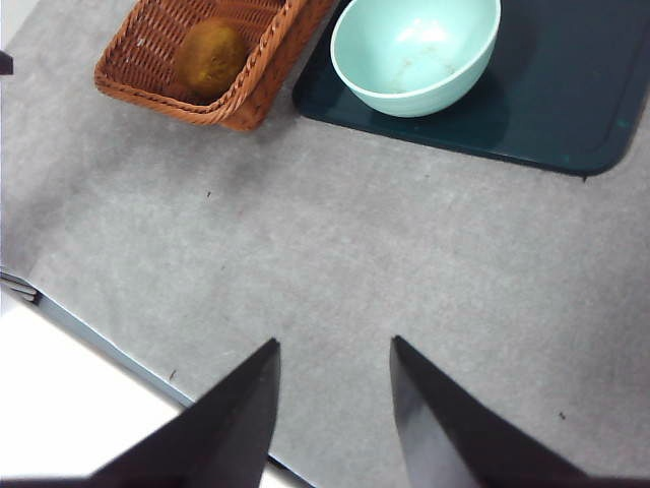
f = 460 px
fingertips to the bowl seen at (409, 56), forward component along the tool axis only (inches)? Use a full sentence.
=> Along where the gripper points, the separation between its tips and the bowl seen at (409, 56) is 12.1 in.
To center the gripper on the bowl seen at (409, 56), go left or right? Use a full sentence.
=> Compared with the jaws, the bowl seen at (409, 56) is off to the right.
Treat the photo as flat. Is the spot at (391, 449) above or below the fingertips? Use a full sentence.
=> The spot at (391, 449) appears below the fingertips in the photo.
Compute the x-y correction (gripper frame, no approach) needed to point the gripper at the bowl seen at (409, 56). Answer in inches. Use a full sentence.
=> The in-plane displacement from the gripper axis to the bowl seen at (409, 56) amounts to 2.5 in right and 3.1 in up.
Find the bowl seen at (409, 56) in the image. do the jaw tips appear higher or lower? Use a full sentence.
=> The jaw tips are lower in the image.
